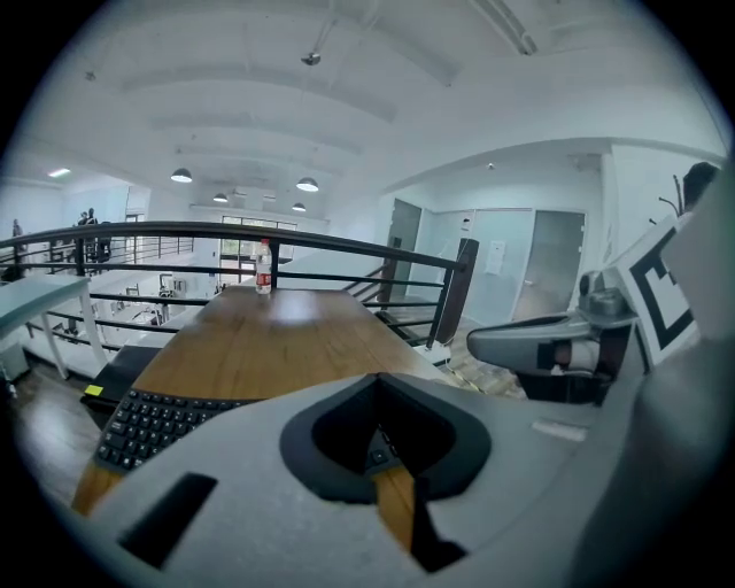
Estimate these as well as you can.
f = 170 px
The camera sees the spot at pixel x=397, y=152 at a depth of two hundred forty-six centimetres.
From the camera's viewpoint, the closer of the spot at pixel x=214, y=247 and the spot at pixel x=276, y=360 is the spot at pixel x=276, y=360.
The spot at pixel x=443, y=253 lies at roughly four hundred six centimetres from the camera.
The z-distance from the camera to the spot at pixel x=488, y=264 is three hundred eleven centimetres.
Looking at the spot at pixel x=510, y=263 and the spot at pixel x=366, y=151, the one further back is the spot at pixel x=366, y=151.
